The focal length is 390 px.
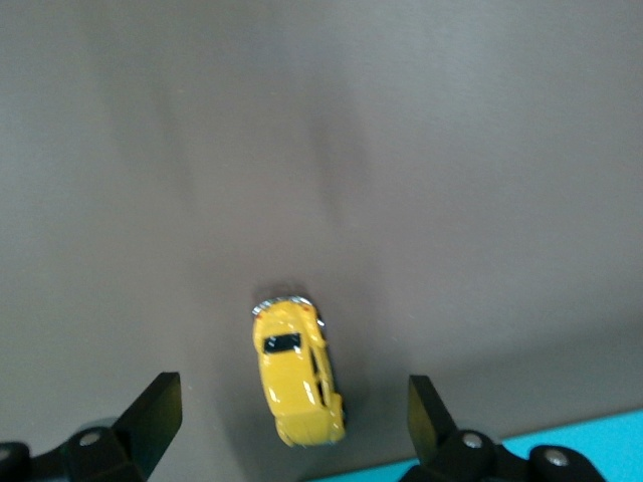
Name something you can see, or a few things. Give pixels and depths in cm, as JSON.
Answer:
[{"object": "yellow beetle car", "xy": [296, 371], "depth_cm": 24.6}]

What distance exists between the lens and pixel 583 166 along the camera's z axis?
229 millimetres

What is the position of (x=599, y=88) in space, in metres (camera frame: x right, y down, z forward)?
(0.158, -0.088, 0.221)

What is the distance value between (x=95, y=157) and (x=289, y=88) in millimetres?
146

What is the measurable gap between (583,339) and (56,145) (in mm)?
380

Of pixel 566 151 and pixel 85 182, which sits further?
pixel 85 182

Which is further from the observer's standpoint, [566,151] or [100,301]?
[100,301]

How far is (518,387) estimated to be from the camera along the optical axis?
25.8 centimetres

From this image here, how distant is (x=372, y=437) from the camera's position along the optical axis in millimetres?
281

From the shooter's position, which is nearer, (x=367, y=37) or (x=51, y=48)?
(x=367, y=37)

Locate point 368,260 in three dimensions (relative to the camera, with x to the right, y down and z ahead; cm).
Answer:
(2.9, 1.2, 25.7)

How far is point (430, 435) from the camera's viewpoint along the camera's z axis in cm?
11.7

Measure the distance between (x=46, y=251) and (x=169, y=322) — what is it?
10.8 cm

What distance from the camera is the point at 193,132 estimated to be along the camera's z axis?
258 mm

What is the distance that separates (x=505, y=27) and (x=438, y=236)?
127 mm

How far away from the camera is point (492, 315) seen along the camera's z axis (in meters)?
0.252

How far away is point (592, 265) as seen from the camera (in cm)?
23.8

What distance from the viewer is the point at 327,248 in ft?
0.853
